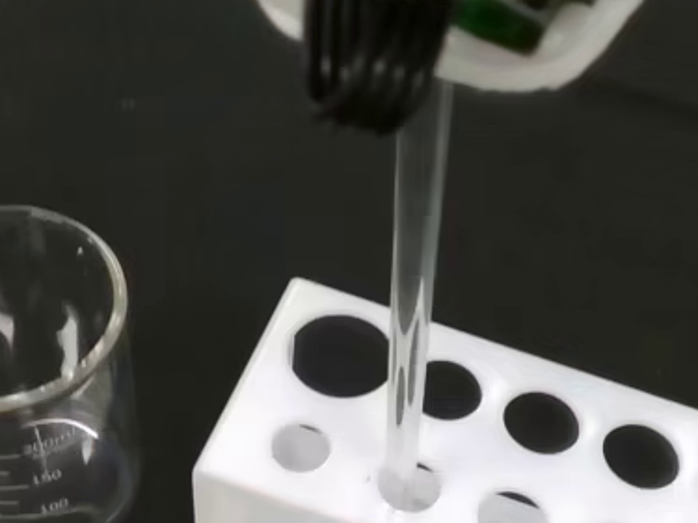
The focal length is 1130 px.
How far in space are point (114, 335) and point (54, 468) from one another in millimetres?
47

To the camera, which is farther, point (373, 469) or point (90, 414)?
point (90, 414)

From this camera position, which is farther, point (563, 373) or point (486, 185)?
point (486, 185)

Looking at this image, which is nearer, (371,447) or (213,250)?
(371,447)

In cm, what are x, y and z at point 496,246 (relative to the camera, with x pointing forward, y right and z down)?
(46.8, 6.1, -0.6)

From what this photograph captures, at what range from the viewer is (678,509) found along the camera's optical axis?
29.5 cm

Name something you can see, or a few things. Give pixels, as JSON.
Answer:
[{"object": "small clear glass beaker", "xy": [4, 389]}, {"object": "clear glass rod", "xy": [412, 306]}]

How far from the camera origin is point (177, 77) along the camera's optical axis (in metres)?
0.519

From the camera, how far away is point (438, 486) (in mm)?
297

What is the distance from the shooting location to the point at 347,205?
0.477 metres

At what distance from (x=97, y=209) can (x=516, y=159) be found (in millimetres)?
180

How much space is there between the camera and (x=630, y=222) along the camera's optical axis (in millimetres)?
483

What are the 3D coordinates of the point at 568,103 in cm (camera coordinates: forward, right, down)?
(52.9, 10.2, -7.4)

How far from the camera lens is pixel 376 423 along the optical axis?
307mm

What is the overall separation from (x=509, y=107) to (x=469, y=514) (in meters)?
0.274

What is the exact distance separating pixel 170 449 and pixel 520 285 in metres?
0.154

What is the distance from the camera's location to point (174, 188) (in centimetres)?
47.5

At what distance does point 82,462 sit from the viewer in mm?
334
